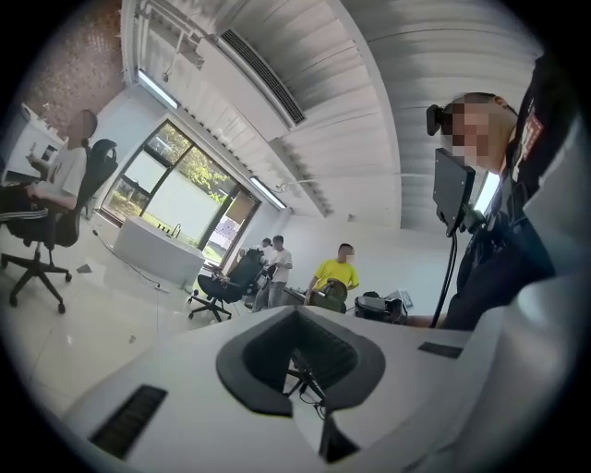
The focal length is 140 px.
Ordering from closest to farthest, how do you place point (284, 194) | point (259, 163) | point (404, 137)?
1. point (404, 137)
2. point (259, 163)
3. point (284, 194)

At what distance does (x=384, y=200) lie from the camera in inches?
141.55

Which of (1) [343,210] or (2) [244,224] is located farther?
(2) [244,224]

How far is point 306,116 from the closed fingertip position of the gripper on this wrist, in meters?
3.037

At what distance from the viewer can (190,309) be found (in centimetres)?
211.0

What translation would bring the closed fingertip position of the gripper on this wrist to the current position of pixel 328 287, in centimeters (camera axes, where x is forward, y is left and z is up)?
(183.6, -40.4, -76.2)

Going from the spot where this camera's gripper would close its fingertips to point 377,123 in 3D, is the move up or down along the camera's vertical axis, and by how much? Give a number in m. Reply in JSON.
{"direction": "up", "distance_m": 2.009}

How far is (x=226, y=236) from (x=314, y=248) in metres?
4.006

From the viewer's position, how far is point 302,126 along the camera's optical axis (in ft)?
8.762

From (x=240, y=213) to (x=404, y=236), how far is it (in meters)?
6.743

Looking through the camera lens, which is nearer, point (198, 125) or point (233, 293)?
point (233, 293)

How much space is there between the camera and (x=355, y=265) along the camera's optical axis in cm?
446.2

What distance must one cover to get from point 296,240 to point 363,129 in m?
4.966

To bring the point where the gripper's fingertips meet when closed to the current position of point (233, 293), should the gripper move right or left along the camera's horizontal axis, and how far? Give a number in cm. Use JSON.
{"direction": "left", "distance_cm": 136.5}

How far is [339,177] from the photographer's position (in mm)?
3593

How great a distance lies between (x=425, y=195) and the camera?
8.638ft

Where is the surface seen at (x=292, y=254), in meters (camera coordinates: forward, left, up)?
(6.094, 0.356, -0.976)

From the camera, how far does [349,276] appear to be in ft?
9.614

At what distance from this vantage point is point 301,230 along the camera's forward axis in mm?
6463

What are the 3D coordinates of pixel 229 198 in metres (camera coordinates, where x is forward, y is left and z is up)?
(5.755, 3.179, 1.546)

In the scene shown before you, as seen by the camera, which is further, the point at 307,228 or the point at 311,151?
the point at 307,228

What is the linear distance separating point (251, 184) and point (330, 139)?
4.311 metres

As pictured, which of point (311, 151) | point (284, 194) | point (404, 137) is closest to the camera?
point (404, 137)

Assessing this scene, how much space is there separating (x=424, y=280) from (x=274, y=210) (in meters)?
6.904

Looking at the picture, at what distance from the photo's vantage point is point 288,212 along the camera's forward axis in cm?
736.1

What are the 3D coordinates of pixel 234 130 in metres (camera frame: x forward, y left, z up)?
(3.574, 2.093, 3.223)

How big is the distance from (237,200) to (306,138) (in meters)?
4.427
